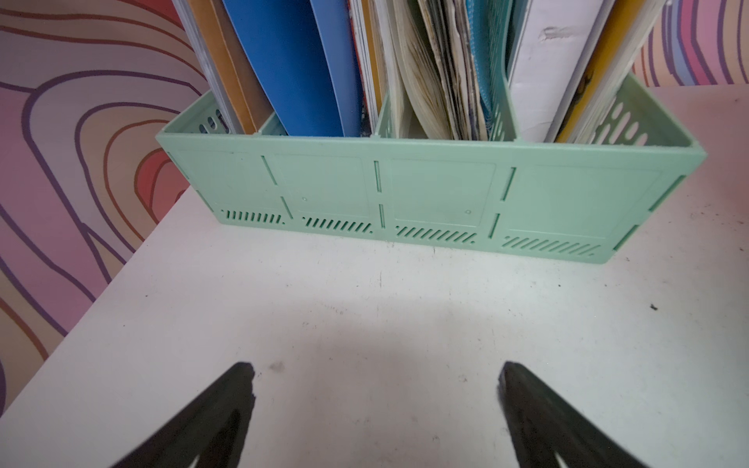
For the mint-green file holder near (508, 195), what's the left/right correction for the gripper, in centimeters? 8.2 centimeters to the right
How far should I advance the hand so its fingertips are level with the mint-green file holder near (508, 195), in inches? Around 3.6 inches
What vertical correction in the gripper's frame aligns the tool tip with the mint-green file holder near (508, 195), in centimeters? 3.2 centimeters up
